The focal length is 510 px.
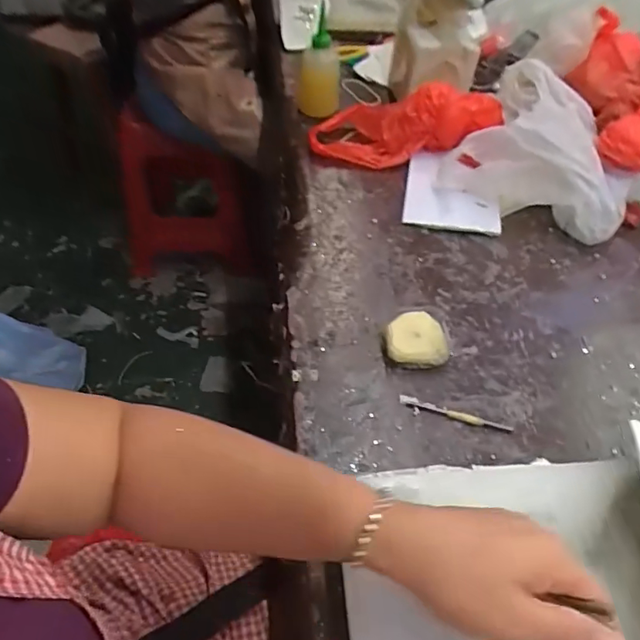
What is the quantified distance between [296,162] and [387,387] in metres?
0.43

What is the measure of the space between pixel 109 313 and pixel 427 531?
4.458 feet

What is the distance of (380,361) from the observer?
20.46 inches

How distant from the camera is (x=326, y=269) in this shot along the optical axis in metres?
0.60

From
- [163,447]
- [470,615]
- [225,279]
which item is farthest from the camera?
[225,279]

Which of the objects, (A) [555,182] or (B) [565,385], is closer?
(B) [565,385]

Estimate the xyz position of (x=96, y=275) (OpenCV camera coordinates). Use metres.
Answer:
(-0.705, -0.139, 1.591)

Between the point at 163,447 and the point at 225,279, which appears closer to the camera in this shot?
the point at 163,447

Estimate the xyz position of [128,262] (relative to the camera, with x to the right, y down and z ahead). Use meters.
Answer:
(-0.623, -0.188, 1.644)

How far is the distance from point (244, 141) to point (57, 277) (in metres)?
0.80

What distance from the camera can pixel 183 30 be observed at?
3.914ft

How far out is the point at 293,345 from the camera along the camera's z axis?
532mm

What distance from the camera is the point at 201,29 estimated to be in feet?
3.90

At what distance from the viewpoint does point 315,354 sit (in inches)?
20.44

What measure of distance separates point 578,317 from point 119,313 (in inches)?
48.35

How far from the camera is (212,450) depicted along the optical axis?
1.064 ft

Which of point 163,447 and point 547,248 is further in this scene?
point 547,248

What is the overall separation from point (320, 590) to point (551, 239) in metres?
0.53

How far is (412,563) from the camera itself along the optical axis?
0.880ft

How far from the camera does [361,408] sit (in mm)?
482

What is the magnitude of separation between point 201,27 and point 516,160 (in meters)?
0.89

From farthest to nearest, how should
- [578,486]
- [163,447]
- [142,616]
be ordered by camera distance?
1. [142,616]
2. [578,486]
3. [163,447]

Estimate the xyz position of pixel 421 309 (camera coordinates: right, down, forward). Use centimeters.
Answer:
(11.0, -1.2, 54.6)
